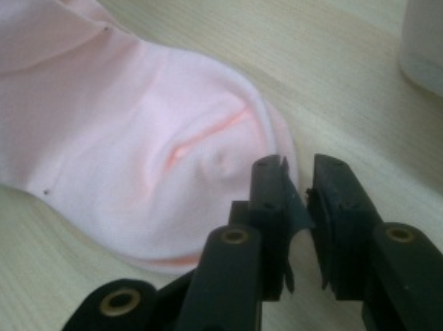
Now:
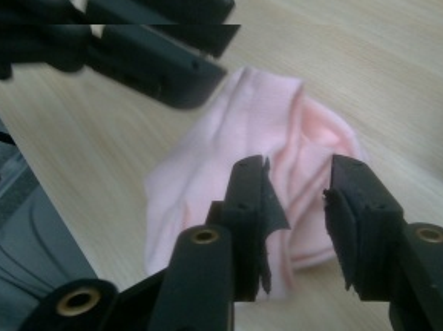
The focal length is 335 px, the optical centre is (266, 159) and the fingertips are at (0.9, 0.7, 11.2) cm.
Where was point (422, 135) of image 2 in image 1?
[348, 94]
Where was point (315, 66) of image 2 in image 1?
[226, 16]
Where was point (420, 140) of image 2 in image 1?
[346, 99]
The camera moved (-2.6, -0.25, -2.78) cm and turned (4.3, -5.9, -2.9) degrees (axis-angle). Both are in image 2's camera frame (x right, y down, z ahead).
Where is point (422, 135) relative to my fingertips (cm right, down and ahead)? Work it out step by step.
In image 1: (348, 94)
Lens distortion: small
Without the rotation = (348, 94) rotated by (-4.3, 5.9, 2.9) degrees = (387, 123)
Shift in x = 387 - 422 = -35 px
Pixels from centre = 387 - 266 = 121 px
Depth = (focal length * move right - pixels from centre * move ahead) / shift = (335 * (-2.6) - 121 * (-2.78)) / (-35) = (-871 - (-336.38)) / (-35) = -534.62 / (-35) = 15.3 cm
Right of the camera = (x - centre x) * depth / focal length = (422 - 266) * 15.3 / 335 = 7.1 cm
Down from the camera = (y - centre y) * depth / focal length = (135 - 159) * 15.3 / 335 = -1.1 cm
Offset = (right, down, depth) - fingertips = (7.1, -1.1, 15.3) - (0.9, 0.7, 11.2) = (6.2, -1.8, 4.1) cm
Is that point where the fingertips would close? no
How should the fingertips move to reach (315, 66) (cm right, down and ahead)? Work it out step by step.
In image 1: (226, 16)
Lens distortion: small
Without the rotation = (226, 16) rotated by (-4.3, 5.9, 2.9) degrees = (268, 45)
Shift in x = 268 - 315 = -47 px
Pixels from centre = 268 - 266 = 2 px
Depth = (focal length * move right - pixels from centre * move ahead) / shift = (335 * (-2.6) - 2 * (-2.78)) / (-47) = (-871 - (-5.56)) / (-47) = -865.44 / (-47) = 18.4 cm
Right of the camera = (x - centre x) * depth / focal length = (315 - 266) * 18.4 / 335 = 2.7 cm
Down from the camera = (y - centre y) * depth / focal length = (66 - 159) * 18.4 / 335 = -5.1 cm
Offset = (right, down, depth) - fingertips = (2.7, -5.1, 18.4) - (0.9, 0.7, 11.2) = (1.8, -5.8, 7.2) cm
Is that point where the fingertips would close? no
